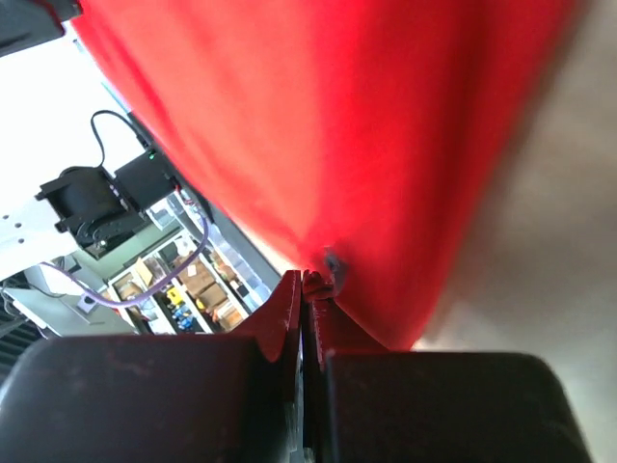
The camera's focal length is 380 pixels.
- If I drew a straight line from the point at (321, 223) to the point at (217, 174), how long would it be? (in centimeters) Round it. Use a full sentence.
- The point at (217, 174) lies at a distance from the point at (321, 223) of about 7 cm.
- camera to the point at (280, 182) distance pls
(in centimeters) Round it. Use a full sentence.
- The point at (280, 182) is at a depth of 13 cm.
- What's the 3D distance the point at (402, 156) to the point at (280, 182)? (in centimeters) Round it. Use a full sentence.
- The real-world distance between the point at (402, 156) and the point at (280, 182) is approximately 6 cm.
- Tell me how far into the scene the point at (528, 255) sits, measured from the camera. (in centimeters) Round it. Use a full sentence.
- Along the camera's viewing axis, the point at (528, 255) is 7 cm out.
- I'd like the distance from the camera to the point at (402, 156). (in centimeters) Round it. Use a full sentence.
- Measured from the camera, the point at (402, 156) is 8 cm away.
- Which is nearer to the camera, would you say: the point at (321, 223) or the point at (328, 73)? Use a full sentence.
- Of the point at (321, 223) and the point at (328, 73), nearest the camera position is the point at (328, 73).
